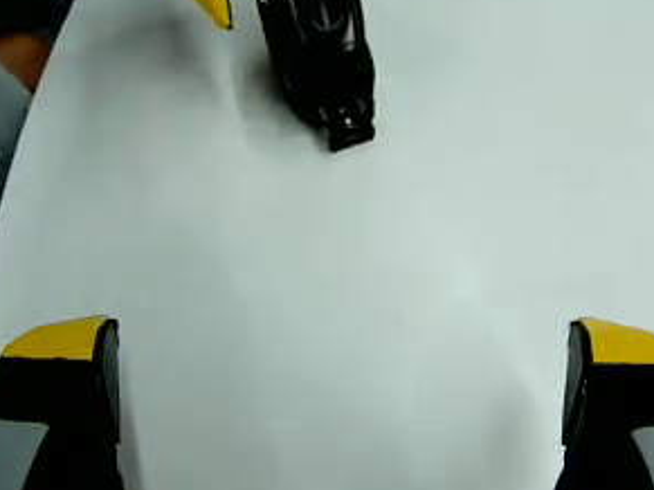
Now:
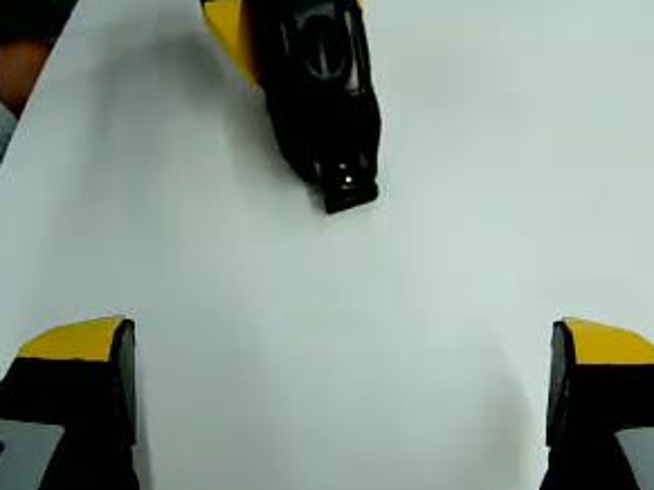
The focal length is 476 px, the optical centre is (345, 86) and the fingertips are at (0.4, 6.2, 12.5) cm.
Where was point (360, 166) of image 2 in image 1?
[358, 110]
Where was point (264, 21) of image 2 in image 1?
out of view
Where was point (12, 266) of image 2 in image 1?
[39, 227]
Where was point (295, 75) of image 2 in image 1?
[300, 31]
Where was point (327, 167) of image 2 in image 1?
[328, 111]
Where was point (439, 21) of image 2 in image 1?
out of view
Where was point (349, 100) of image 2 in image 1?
[346, 52]
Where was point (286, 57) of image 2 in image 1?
[292, 15]
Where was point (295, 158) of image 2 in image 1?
[300, 105]
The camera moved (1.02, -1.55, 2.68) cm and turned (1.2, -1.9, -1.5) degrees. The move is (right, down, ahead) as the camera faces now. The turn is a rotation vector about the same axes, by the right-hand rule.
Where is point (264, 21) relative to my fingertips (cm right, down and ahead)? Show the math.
Same point in image 1: out of view, so can't triangulate
Depth by eye: about 21.3 cm
Right of the camera = (x - centre x) * depth / focal length = (264 - 345) * 21.3 / 476 = -3.6 cm
Down from the camera = (y - centre y) * depth / focal length = (21 - 86) * 21.3 / 476 = -2.9 cm
Offset = (right, down, depth) - fingertips = (-3.6, -2.9, 21.3) - (0.4, 6.2, 12.5) = (-4.0, -9.1, 8.8) cm
Between the fingers? no
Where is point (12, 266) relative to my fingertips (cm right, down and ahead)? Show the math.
Same point in image 1: (39, 227)
Lens distortion: too large to triangulate
Depth by eye: about 18.2 cm
Right of the camera: about -16.5 cm
Down from the camera: about 8.9 cm
Offset = (right, down, depth) - fingertips = (-16.5, 8.9, 18.2) - (0.4, 6.2, 12.5) = (-16.9, 2.7, 5.7) cm
Between the fingers? no
